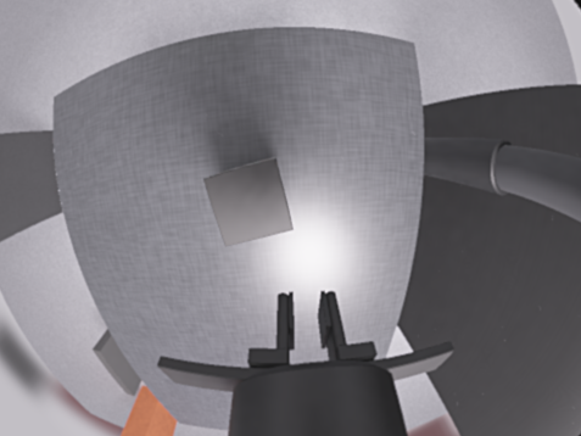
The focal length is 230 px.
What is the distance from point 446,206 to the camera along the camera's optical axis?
0.555 metres

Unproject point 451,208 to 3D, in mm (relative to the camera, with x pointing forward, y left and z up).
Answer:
(533, -459, 28)

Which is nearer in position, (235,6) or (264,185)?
(264,185)

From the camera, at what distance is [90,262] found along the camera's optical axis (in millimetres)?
259

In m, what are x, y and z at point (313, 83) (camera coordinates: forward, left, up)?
(0.216, -0.026, 0.147)

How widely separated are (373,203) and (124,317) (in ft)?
1.414

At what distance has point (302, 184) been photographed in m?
0.248

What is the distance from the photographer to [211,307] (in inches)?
11.38

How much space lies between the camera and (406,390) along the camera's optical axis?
1.820 m

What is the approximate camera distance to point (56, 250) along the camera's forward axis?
1096mm

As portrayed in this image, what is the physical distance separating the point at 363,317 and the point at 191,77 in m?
0.397

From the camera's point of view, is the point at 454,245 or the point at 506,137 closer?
the point at 506,137

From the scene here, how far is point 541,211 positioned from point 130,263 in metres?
0.707

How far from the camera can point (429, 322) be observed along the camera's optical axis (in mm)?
617

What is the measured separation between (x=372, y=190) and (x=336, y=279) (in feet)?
0.404

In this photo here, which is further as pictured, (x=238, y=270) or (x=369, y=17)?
(x=369, y=17)

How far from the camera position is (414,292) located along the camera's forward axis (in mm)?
730
